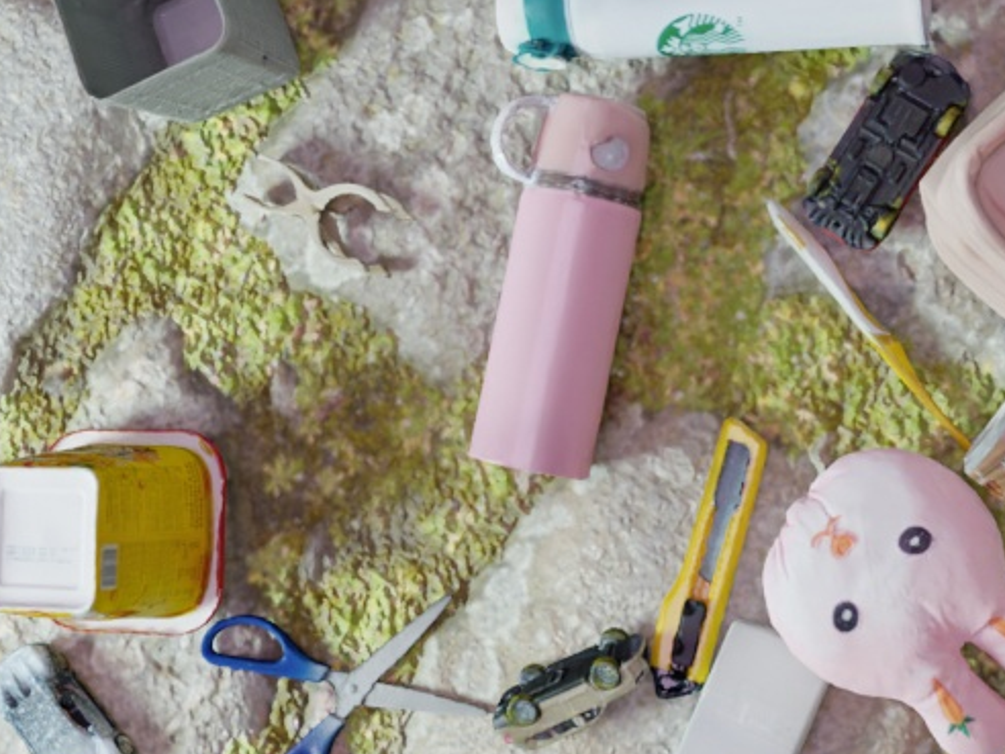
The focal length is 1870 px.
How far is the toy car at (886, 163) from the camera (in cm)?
96.4
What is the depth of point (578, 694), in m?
0.963
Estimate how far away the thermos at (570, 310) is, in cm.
98.5
